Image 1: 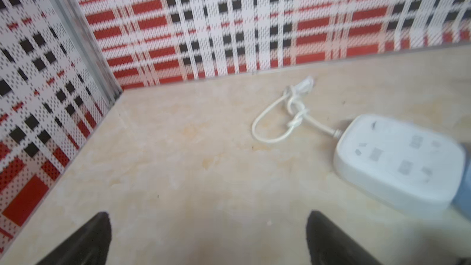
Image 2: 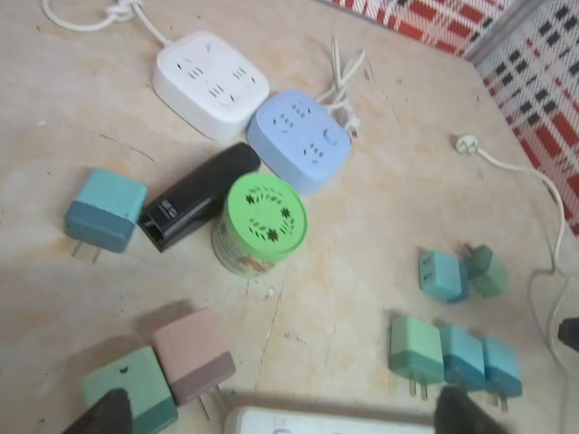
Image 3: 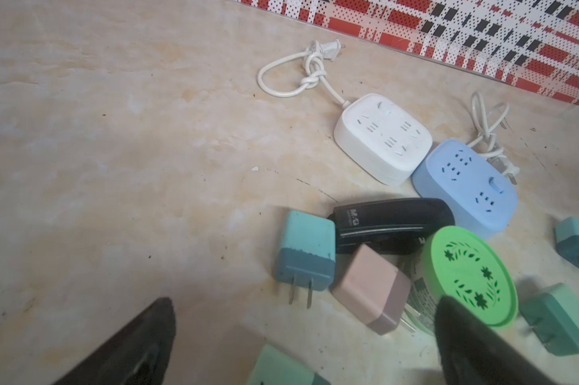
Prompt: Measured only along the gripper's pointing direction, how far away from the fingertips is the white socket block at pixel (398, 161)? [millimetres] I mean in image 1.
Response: Around 99 millimeters forward.

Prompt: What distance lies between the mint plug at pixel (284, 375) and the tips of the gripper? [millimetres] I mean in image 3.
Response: Around 78 millimeters, I'd say.

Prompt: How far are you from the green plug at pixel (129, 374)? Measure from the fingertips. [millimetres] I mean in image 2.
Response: The green plug at pixel (129, 374) is 142 millimeters away.

